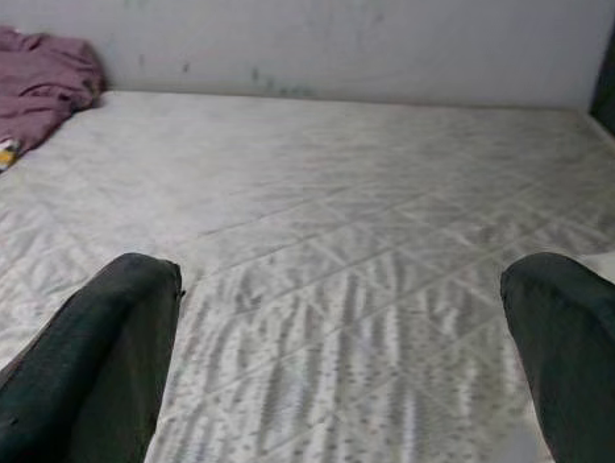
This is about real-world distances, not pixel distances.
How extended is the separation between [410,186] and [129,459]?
0.913m

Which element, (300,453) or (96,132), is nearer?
(300,453)

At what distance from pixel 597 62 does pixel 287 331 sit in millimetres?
1021

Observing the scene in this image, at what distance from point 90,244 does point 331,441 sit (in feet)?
1.588

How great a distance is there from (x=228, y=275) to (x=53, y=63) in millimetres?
848

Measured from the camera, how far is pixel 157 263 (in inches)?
3.67

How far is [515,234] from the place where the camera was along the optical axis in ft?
2.744

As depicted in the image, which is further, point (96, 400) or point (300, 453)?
point (300, 453)

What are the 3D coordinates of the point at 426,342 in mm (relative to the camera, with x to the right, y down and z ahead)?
(140, 132, 638)

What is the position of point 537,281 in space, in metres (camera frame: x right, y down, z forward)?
(0.040, 0.009, 0.093)

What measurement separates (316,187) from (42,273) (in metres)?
0.458

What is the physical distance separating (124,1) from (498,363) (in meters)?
1.182

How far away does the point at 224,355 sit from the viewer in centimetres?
61.4

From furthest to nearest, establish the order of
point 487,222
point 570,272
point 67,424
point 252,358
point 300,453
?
point 487,222 → point 252,358 → point 300,453 → point 570,272 → point 67,424

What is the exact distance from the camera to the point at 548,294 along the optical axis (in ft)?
0.291

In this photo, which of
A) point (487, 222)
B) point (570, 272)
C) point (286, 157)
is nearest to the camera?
point (570, 272)

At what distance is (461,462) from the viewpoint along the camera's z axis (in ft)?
1.649

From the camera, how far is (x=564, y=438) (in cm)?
8.4

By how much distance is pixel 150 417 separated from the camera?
0.089m

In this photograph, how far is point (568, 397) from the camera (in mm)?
82

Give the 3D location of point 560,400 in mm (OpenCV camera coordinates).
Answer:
(40, 27, 85)

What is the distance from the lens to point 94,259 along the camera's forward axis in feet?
2.520

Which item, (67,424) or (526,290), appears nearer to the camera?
(67,424)
